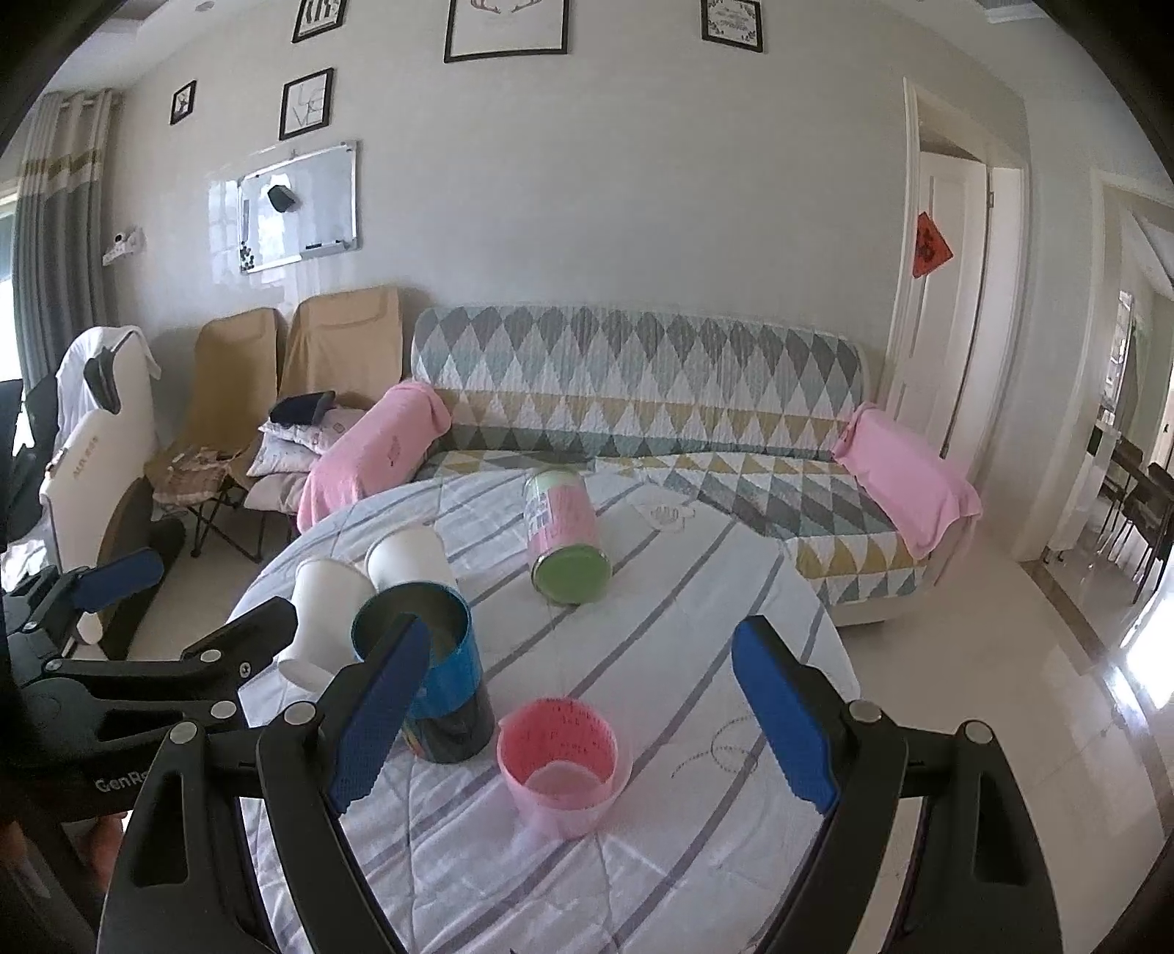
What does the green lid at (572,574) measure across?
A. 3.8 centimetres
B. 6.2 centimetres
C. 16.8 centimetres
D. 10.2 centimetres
B.

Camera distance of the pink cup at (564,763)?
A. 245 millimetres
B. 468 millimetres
A.

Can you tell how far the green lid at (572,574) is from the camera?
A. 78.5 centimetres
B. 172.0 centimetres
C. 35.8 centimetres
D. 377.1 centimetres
C.

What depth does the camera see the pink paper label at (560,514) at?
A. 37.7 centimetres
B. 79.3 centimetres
A.

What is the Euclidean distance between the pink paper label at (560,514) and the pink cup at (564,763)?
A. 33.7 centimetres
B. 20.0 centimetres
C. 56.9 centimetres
B.

